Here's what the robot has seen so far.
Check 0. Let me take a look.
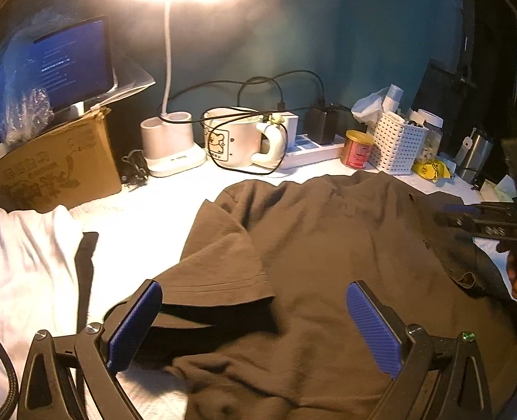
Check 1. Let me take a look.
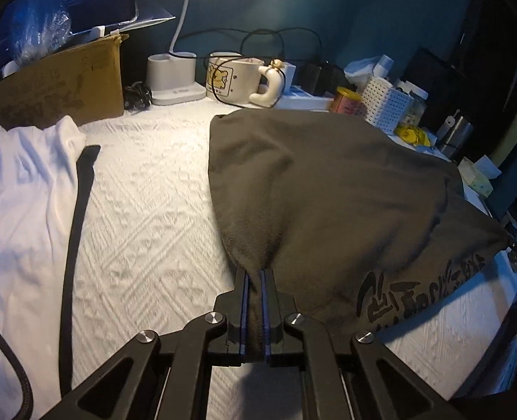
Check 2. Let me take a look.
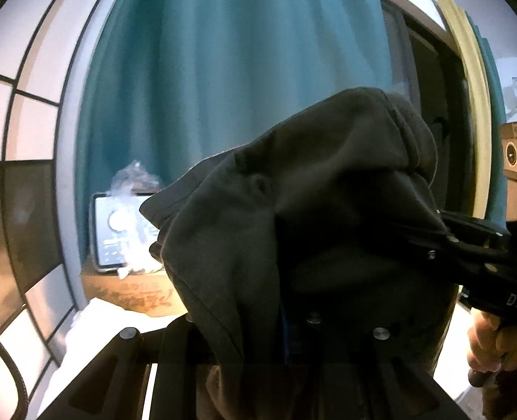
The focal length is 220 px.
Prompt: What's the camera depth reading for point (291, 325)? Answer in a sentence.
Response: From where the picture was taken, point (291, 325) is about 7.3 cm away.

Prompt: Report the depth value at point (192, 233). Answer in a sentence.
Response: Looking through the camera, point (192, 233) is about 8.4 cm away.

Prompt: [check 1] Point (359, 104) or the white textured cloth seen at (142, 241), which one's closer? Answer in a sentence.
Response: In the comparison between the white textured cloth seen at (142, 241) and point (359, 104), the closer to the camera is the white textured cloth seen at (142, 241).

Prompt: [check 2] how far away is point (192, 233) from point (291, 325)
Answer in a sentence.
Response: Point (291, 325) and point (192, 233) are 5.2 cm apart.

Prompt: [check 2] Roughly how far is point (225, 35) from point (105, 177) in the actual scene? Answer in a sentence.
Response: The direct distance between point (225, 35) and point (105, 177) works out to 50.5 cm.

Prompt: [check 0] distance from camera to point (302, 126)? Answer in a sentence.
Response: From the lens, point (302, 126) is about 39.8 cm away.

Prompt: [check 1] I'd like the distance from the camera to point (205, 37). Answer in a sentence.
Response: The range from the camera to point (205, 37) is 30.9 cm.

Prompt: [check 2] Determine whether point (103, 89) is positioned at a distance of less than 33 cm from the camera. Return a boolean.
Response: False

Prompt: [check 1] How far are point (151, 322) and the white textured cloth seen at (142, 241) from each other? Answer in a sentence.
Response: A string stretched from point (151, 322) to the white textured cloth seen at (142, 241) would measure 6.5 cm.

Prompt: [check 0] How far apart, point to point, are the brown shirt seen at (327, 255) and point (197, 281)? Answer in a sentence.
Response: The real-world distance between the brown shirt seen at (327, 255) and point (197, 281) is approximately 13.8 cm.

